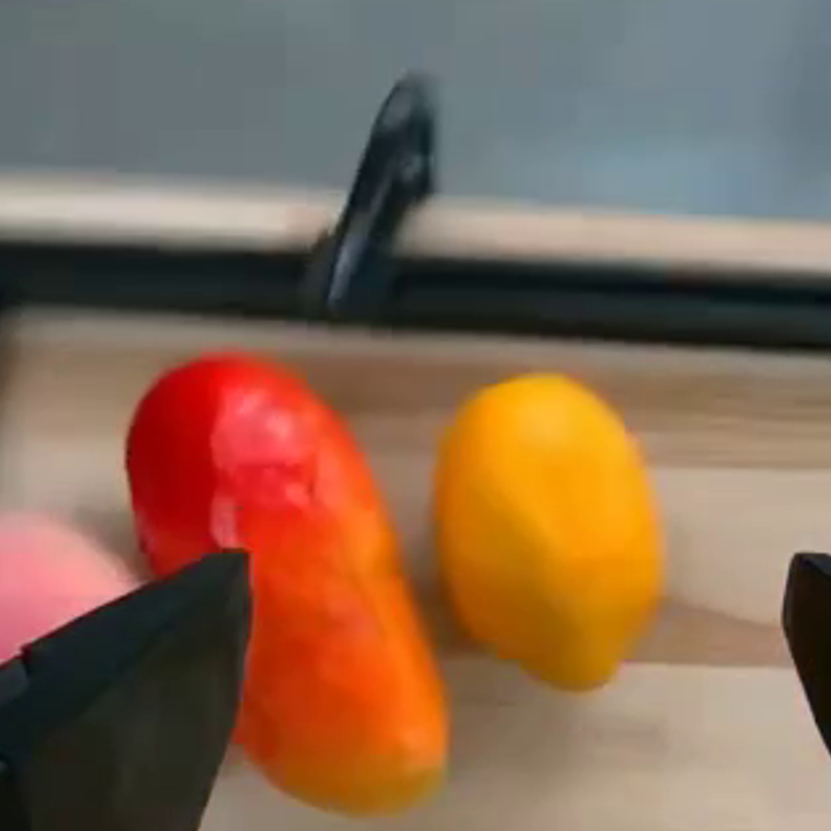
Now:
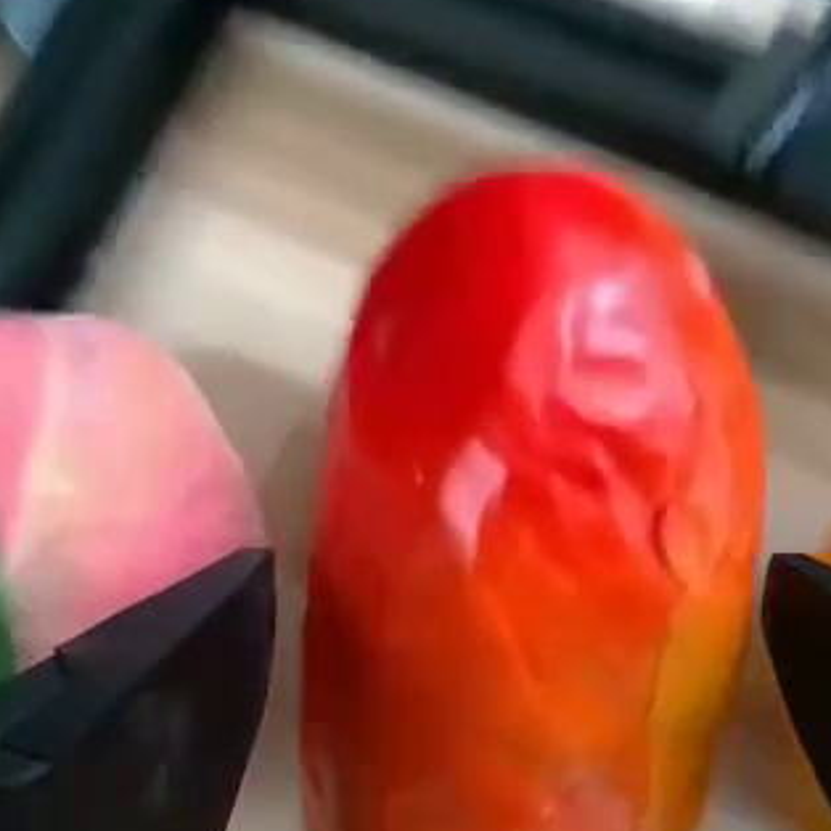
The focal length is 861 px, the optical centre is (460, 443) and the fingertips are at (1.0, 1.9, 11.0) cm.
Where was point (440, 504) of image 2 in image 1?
[212, 534]
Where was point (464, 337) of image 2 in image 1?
[186, 454]
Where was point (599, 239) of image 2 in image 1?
[239, 384]
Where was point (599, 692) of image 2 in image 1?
[322, 573]
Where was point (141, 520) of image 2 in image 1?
[57, 599]
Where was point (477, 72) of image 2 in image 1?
[162, 305]
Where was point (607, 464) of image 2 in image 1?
[277, 479]
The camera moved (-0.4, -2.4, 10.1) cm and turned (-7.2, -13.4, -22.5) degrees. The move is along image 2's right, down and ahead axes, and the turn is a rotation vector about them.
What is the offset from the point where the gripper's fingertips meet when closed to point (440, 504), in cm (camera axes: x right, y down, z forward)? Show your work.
In image 1: (212, 534)
Lens distortion: small
Without the rotation = (212, 534) rotated by (7.2, 13.4, 22.5) degrees = (421, 367)
Disparity in y = 367 - 504 = -137 px
Pixels from centre = 367 - 443 = -76 px
Depth = (focal length × move down - pixels from centre × move ahead) / disparity = (861 × (-2.4) - (-76) × 10.1) / (-137) = (-2066.4 - (-767.6)) / (-137) = -1298.8 / (-137) = 9.5 cm
Right of the camera = (x - centre x) × depth / focal length = (440 - 460) × 9.5 / 861 = -0.2 cm
Down from the camera = (y - centre y) × depth / focal length = (504 - 443) × 9.5 / 861 = 0.7 cm
Offset = (right, down, depth) - fingertips = (-0.2, 0.7, 9.5) - (1.0, 1.9, 11.0) = (-1.2, -1.2, -1.5) cm
Would closing now pinch that exact spot? maybe
